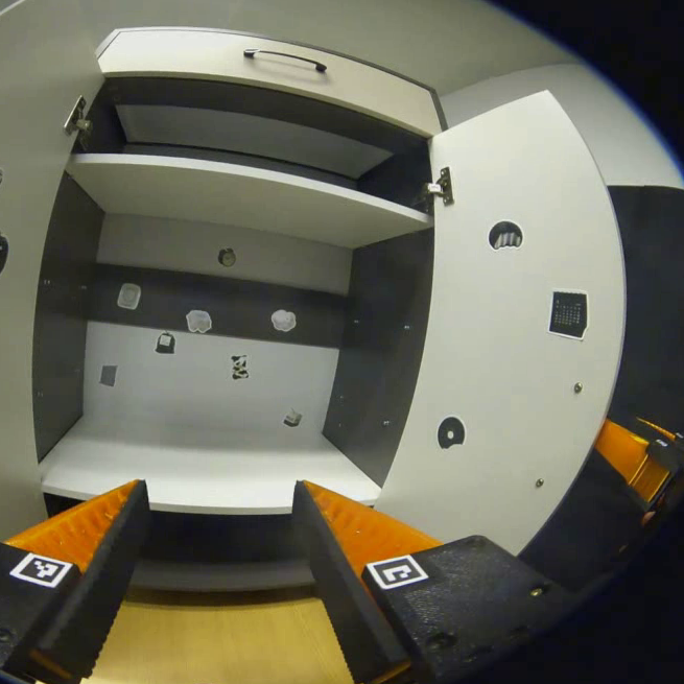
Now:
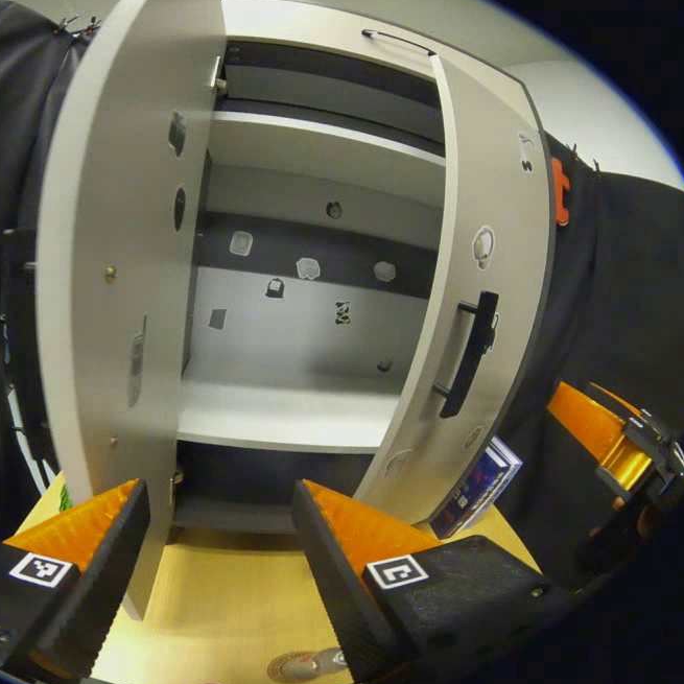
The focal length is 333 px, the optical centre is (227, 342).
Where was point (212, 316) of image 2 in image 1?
[103, 373]
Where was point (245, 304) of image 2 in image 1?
[136, 360]
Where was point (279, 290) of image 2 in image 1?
[169, 345]
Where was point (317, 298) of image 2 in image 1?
[211, 352]
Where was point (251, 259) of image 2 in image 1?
[139, 313]
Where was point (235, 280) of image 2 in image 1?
[124, 335]
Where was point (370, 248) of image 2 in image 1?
[266, 296]
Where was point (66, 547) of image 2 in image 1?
on the gripper
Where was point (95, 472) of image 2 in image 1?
out of view
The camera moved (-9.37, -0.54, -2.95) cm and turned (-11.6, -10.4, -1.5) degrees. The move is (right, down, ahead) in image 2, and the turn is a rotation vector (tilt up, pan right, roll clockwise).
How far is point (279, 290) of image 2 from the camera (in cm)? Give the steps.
Match in image 1: (169, 345)
Lens distortion: too large to triangulate
Depth by eye ~ 62.4 cm
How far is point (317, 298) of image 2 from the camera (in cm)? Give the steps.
Match in image 1: (211, 352)
Lens distortion: too large to triangulate
Depth by eye ~ 62.3 cm
